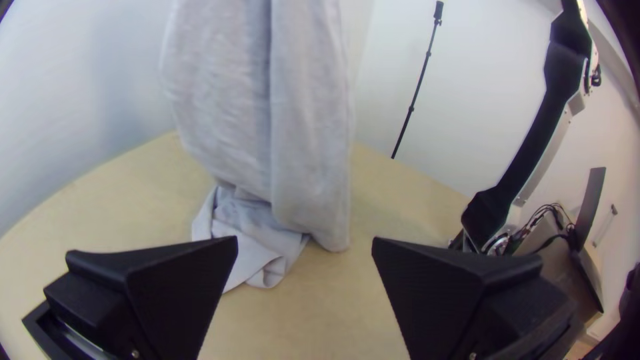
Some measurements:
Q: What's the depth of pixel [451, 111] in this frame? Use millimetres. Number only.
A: 1290
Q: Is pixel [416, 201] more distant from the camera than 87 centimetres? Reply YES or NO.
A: NO.
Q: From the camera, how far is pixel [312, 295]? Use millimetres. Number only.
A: 251
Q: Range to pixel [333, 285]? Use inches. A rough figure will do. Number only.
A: 10
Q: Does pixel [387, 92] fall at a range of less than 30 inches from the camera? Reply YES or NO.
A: NO.
